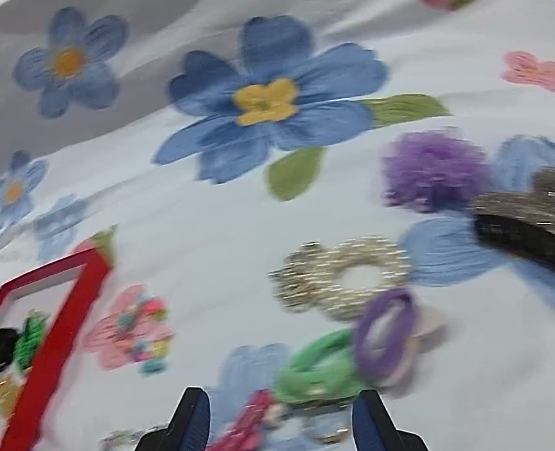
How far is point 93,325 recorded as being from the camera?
312mm

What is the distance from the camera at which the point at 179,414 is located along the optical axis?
0.097 m

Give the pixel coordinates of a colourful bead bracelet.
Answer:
(141, 331)

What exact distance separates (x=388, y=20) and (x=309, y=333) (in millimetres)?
408

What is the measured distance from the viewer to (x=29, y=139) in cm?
53.1

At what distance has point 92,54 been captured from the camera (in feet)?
1.568

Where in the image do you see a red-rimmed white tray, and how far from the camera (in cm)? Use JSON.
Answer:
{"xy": [75, 299], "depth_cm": 31.9}

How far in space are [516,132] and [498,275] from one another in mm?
165

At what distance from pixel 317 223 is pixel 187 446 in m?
0.219

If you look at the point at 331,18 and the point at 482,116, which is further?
the point at 331,18

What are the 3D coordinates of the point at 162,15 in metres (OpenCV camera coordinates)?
(-0.151, -0.292, 0.468)

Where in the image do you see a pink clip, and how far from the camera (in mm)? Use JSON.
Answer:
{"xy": [235, 439], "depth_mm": 178}

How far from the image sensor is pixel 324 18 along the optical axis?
459mm

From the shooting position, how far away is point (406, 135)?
0.285 m

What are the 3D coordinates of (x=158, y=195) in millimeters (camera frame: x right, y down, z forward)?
(-126, -34, 410)

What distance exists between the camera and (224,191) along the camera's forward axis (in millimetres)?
364

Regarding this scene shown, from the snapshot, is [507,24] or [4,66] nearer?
[507,24]

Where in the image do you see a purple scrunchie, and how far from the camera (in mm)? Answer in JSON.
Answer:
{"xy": [435, 167], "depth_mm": 255}

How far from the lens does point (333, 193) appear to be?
1.018ft

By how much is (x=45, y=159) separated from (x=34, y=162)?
0.028 metres

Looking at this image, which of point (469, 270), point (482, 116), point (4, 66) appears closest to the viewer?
point (469, 270)
